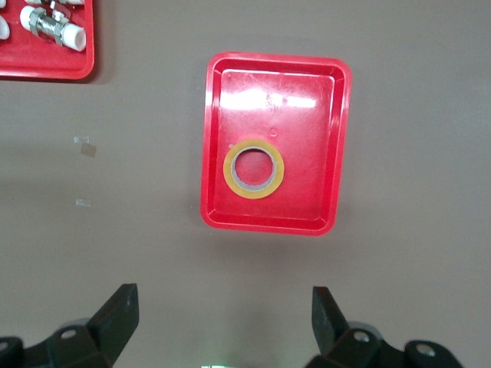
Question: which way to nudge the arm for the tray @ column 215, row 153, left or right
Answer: Left!

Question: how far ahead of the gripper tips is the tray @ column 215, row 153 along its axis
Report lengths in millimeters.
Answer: 433 mm in the pointing direction.

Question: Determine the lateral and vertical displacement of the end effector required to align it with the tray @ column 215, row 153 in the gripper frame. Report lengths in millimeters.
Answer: Move the gripper 48 mm left and 72 mm up.

